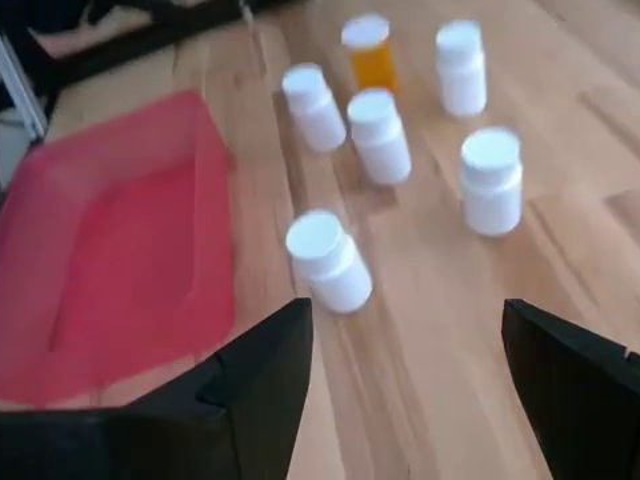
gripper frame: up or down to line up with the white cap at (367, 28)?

Up.

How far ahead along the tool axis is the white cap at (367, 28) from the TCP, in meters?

About 0.348 m.

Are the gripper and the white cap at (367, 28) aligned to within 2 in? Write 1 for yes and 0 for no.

0

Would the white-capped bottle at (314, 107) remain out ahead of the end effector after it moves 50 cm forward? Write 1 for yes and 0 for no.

0

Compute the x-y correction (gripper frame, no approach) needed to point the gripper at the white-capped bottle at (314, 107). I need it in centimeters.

Left 6.0 cm and up 3.2 cm.

